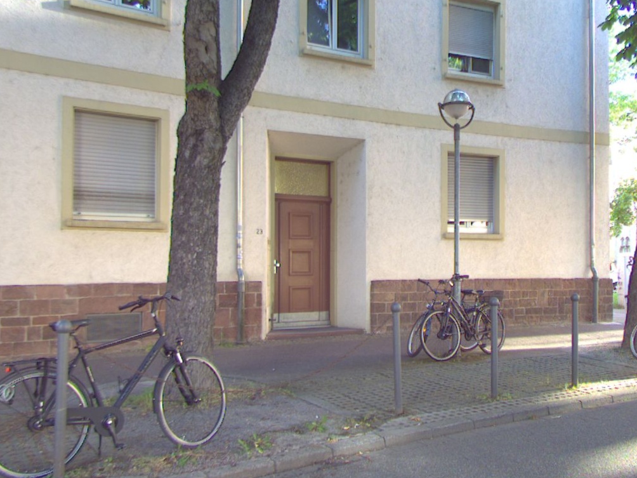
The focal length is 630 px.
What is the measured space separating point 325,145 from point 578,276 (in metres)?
6.09

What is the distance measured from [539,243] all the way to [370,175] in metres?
4.09

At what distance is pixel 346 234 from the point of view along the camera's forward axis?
11705 millimetres

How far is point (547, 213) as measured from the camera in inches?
510

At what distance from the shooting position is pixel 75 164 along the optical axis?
9296 mm

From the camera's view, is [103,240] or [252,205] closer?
[103,240]

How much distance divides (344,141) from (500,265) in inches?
159

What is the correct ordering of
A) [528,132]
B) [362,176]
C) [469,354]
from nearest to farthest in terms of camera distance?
[469,354]
[362,176]
[528,132]

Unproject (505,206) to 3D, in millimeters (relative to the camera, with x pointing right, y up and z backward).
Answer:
(3815, 628, -12599)

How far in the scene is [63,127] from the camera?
9.10 metres

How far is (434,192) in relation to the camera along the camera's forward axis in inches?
475

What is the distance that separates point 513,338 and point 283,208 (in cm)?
467

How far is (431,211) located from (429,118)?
170 centimetres

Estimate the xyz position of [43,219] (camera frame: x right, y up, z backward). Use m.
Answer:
(-3.76, 0.26, -8.91)

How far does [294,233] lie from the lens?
11.6 meters

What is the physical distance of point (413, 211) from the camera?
466 inches

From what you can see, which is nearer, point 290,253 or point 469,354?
point 469,354

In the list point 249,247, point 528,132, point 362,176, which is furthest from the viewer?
point 528,132

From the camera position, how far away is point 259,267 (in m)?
10.5

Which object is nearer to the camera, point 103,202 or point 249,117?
point 103,202

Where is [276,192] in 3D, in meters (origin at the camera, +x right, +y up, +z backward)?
(-0.75, 0.81, -11.43)

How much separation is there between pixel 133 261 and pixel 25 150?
2.05 meters

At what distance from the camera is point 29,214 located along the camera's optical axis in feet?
28.9
